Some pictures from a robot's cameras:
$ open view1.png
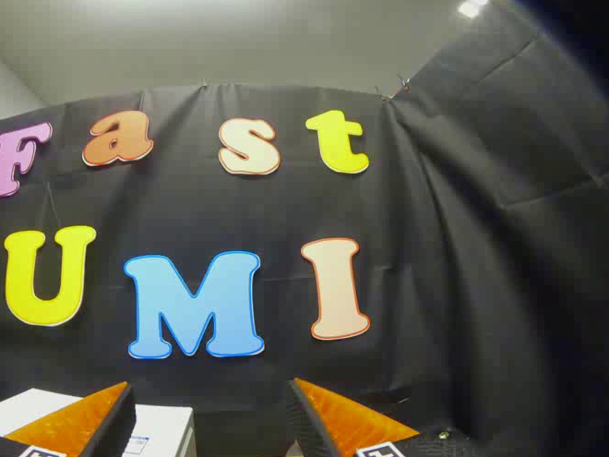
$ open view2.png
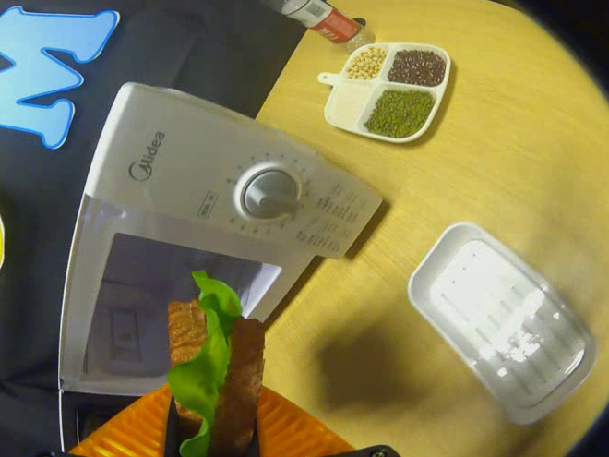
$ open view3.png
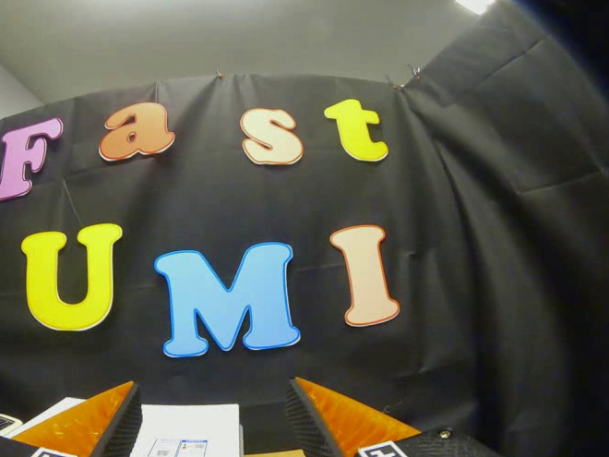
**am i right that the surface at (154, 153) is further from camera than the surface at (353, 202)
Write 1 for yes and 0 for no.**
0

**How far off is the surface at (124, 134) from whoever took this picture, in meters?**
around 0.737 metres

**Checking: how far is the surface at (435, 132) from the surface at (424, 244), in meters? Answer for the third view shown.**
around 0.482 metres

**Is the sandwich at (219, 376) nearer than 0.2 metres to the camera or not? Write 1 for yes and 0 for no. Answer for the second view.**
1

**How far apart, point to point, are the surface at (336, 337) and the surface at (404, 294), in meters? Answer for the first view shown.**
around 0.255 metres

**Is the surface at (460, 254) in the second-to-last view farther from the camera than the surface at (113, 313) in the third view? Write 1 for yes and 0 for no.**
0

